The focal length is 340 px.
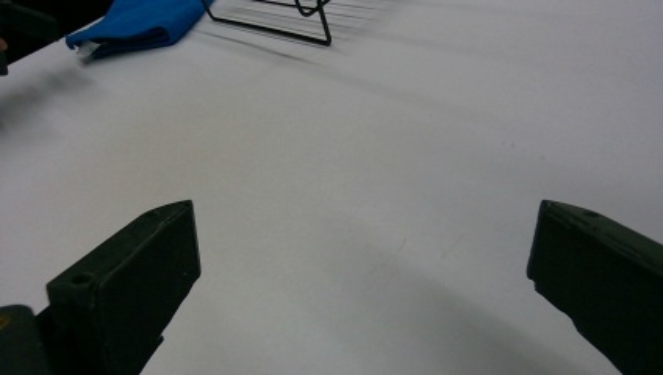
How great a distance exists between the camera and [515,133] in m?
0.186

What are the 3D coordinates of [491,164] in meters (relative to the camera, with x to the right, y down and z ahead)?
(0.083, -0.012, 0.176)

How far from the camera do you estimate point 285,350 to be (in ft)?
0.458

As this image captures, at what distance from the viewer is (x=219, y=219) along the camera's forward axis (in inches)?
7.70

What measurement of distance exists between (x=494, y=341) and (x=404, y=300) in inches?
1.41

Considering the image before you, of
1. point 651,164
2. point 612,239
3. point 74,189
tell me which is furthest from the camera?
point 74,189

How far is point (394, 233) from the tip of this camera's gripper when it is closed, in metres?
0.058

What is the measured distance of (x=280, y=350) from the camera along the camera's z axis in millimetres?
140

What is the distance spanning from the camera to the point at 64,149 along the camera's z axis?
293mm

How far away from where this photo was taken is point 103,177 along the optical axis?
0.823 feet

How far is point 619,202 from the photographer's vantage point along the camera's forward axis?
148 millimetres

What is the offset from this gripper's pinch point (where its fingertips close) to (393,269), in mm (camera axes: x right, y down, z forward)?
(19, 30, 40)

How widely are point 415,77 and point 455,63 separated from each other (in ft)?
0.099

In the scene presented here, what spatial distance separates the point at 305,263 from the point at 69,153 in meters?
0.250

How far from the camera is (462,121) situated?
20.1 centimetres

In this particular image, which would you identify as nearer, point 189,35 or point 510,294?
point 510,294

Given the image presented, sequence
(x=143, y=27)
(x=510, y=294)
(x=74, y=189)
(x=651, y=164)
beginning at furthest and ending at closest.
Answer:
(x=143, y=27) > (x=74, y=189) > (x=651, y=164) > (x=510, y=294)

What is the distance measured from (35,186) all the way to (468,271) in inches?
12.48

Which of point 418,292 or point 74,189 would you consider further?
point 74,189

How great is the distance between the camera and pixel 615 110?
180 millimetres

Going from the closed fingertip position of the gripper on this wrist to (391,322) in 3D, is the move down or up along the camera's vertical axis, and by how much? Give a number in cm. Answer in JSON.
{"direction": "down", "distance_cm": 4.8}

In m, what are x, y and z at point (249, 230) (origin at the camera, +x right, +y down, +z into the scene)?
(-0.044, 0.024, 0.185)

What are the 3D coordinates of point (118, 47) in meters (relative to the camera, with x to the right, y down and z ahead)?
(-0.255, -0.167, 0.404)

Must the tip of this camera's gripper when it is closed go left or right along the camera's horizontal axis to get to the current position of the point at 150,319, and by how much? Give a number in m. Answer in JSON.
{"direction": "left", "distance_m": 0.046}

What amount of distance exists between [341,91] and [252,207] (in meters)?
0.110

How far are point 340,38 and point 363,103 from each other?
0.336 feet

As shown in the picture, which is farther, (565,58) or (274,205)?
(565,58)
